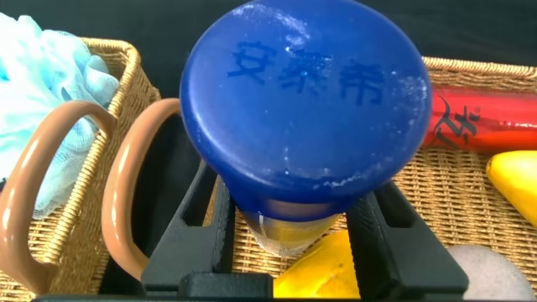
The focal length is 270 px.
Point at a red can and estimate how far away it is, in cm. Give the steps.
Location: (482, 126)
Edge pixels: (479, 151), (484, 90)
Span in pixels = sqrt((484 - 479)^2 + (151 - 90)^2) = 61 px
Actual span ≈ 5.3 cm
Depth = focal length * actual span / span in pixels = 270 * 5.3 / 61 = 23.5 cm
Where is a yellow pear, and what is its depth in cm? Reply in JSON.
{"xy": [513, 176], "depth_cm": 21.1}
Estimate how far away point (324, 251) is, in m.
0.18
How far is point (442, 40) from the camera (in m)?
0.33
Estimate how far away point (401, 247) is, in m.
0.07
